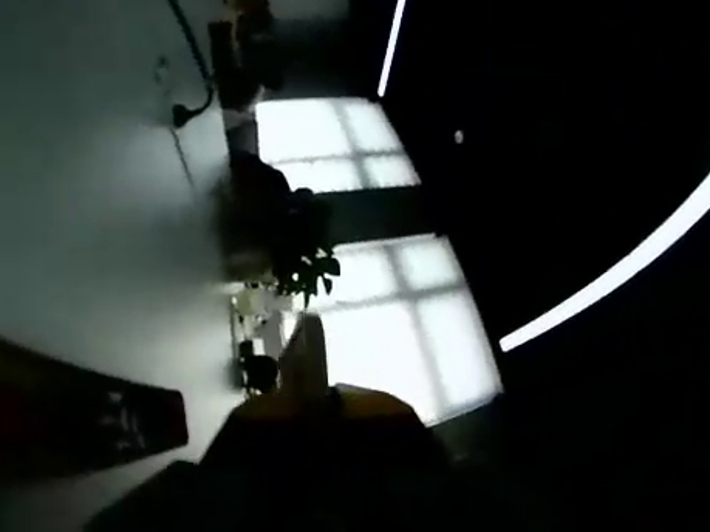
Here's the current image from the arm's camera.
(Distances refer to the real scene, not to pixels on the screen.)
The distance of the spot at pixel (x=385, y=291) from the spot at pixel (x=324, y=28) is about three hundred eighty-nine centimetres.
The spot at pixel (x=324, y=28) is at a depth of three hundred eighty-two centimetres.
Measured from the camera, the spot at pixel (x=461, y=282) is three hundred four centimetres away.
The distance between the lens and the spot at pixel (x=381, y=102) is four hundred two centimetres.
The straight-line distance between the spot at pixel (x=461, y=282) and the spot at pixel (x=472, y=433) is one hundred forty-four centimetres.
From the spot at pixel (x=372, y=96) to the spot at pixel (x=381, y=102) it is twenty centimetres.
